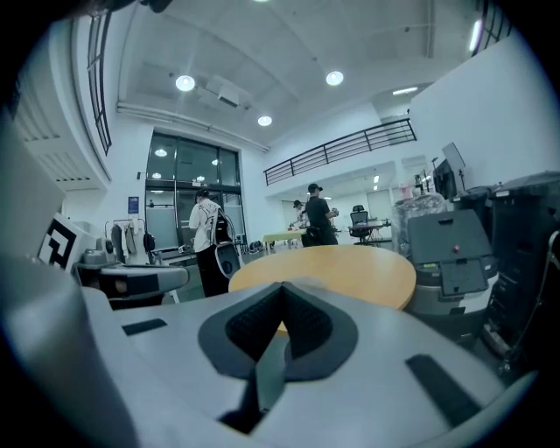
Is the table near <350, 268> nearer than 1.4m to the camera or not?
Yep
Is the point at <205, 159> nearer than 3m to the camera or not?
Nope
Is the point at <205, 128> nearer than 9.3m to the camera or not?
Yep
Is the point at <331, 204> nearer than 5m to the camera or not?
Nope
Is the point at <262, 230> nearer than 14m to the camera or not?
Yep
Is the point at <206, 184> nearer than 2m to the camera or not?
Nope
